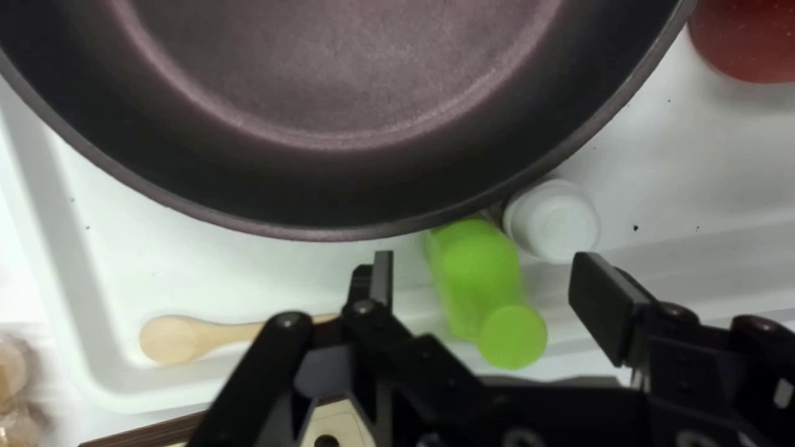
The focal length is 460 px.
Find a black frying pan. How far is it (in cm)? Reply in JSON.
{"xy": [318, 120], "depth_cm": 23.8}
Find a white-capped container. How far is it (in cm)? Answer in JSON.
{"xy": [548, 218], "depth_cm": 18.1}
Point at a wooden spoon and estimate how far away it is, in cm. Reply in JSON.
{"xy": [177, 337], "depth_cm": 26.6}
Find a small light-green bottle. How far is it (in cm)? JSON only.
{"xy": [473, 256], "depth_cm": 17.3}
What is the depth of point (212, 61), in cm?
23.5
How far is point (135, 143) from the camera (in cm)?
20.8
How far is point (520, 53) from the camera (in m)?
0.226
